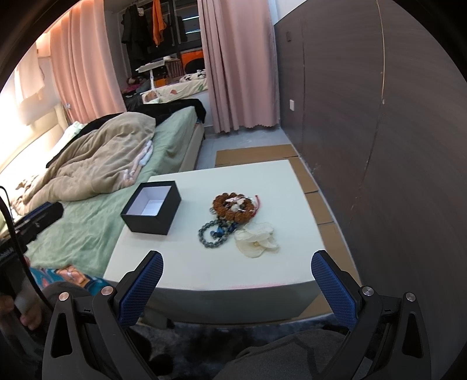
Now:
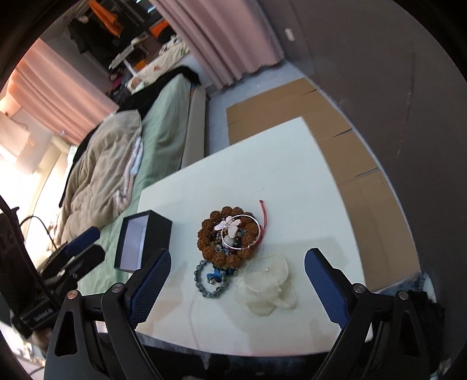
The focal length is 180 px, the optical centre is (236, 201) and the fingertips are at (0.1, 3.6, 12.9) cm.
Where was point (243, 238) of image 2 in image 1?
[246, 207]
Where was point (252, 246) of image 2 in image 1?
[252, 213]
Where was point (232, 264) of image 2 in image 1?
[239, 218]
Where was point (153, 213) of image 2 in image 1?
[175, 185]
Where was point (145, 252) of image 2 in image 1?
[163, 207]
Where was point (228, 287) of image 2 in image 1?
[227, 240]
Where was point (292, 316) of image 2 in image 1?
[276, 256]
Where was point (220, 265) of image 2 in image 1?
[230, 218]
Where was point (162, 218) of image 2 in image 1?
[177, 192]
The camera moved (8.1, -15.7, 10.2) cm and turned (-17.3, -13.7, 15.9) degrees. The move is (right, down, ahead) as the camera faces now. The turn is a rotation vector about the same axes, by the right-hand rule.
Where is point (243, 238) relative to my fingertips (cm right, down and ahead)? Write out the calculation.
Same point in image 1: (246, 207)
Lens distortion: small
Without the rotation = (246, 207) rotated by (17.3, 13.7, -15.9) degrees = (285, 141)
Shift in y = 141 − 238 = -97 px
Pixels from centre = 141 − 201 = -60 px
Depth = (focal length × move down − pixels from centre × move ahead) / shift = (180 × (-15.7) − (-60) × 10.2) / (-97) = (-2826 − (-612)) / (-97) = -2214 / (-97) = 22.8 cm
Right of the camera = (x − centre x) × depth / focal length = (243 − 236) × 22.8 / 180 = 0.9 cm
Down from the camera = (y − centre y) × depth / focal length = (238 − 201) × 22.8 / 180 = 4.7 cm
Offset = (right, down, depth) − fingertips = (0.9, 4.7, 22.8) − (0.1, 3.6, 12.9) = (0.8, 1.1, 9.9) cm
Between the fingers? no
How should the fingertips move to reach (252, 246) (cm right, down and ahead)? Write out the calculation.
Same point in image 1: (252, 213)
Lens distortion: small
Without the rotation = (252, 213) rotated by (17.3, 13.7, -15.9) degrees = (293, 146)
Shift in y = 146 − 246 = -100 px
Pixels from centre = 146 − 201 = -55 px
Depth = (focal length × move down − pixels from centre × move ahead) / shift = (180 × (-15.7) − (-55) × 10.2) / (-100) = (-2826 − (-561)) / (-100) = -2265 / (-100) = 22.6 cm
Right of the camera ≈ 2.1 cm
Down from the camera ≈ 5.9 cm
Offset = (right, down, depth) − fingertips = (2.1, 5.9, 22.6) − (0.1, 3.6, 12.9) = (2.0, 2.3, 9.7) cm
Between the fingers? no
